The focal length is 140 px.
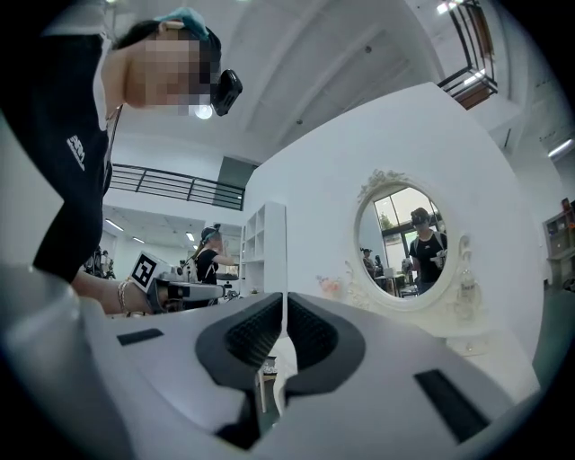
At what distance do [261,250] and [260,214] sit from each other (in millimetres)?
443

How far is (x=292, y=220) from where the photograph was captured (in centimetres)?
143.0

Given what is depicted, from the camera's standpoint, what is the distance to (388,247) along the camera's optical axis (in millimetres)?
625

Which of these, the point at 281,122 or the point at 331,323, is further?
the point at 281,122

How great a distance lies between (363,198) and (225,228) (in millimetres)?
3571

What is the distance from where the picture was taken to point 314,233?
43.29 inches

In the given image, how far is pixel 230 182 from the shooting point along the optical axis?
4.027 meters

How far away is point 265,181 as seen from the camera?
7.984 ft

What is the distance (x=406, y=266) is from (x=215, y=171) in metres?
4.915

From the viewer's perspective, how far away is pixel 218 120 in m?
3.438

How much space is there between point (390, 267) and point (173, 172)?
16.045 feet

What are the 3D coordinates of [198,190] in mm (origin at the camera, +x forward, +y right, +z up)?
(3393, -2526, 1035)

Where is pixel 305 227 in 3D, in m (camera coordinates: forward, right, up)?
(1.215, 0.165, -0.010)

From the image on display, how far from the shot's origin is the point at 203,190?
3499mm

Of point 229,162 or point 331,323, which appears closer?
point 331,323

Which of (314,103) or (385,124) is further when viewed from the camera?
(314,103)

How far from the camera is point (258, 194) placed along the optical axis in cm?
265.0

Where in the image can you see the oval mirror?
[411, 244]
